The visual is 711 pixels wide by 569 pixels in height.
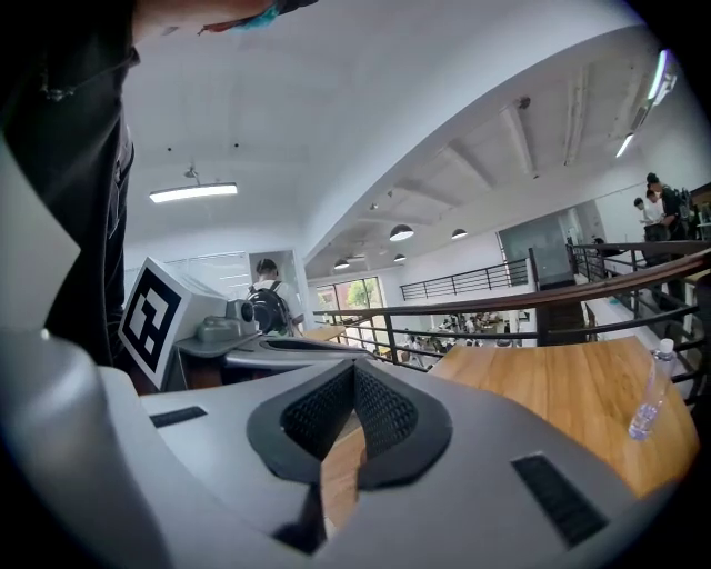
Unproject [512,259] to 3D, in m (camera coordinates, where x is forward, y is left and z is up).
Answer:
(4.591, -5.410, 0.689)

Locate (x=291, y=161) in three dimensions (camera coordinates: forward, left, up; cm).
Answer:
(244.4, 112.0, 202.4)

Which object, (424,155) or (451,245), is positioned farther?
(451,245)

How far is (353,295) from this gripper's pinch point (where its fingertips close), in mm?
7515

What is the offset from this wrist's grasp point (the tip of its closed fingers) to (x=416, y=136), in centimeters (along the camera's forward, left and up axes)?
(83.8, -42.7, 107.0)

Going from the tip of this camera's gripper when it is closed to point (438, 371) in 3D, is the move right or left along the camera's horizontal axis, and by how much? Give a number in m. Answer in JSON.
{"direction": "right", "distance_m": 0.393}

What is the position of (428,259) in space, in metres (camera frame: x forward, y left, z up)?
(7.187, -3.205, 0.892)

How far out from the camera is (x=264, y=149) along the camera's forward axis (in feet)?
6.70

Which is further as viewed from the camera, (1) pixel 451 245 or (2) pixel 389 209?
(1) pixel 451 245

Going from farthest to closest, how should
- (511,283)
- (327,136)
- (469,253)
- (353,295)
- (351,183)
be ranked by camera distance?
1. (353,295)
2. (469,253)
3. (511,283)
4. (327,136)
5. (351,183)

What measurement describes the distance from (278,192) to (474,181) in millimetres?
5260

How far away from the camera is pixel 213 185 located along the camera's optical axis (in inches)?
60.08

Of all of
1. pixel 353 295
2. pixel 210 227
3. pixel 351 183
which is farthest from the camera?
pixel 353 295

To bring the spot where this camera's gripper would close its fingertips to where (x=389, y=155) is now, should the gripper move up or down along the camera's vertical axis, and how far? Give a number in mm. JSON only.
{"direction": "up", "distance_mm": 1072}

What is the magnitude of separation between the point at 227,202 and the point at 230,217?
1.006ft

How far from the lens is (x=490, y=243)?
5.03m

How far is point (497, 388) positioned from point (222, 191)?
2.92 metres

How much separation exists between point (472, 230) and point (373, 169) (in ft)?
18.77

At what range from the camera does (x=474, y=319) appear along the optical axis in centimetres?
772.9

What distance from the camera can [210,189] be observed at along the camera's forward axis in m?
1.52

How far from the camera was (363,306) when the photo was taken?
25.499ft

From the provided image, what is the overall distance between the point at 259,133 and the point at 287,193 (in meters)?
1.46

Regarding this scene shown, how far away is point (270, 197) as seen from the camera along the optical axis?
3.05 meters

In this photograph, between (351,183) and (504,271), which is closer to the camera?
(351,183)

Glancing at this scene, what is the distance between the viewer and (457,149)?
277.2 centimetres

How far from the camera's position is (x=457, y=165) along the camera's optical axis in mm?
3273

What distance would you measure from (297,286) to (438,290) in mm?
6036
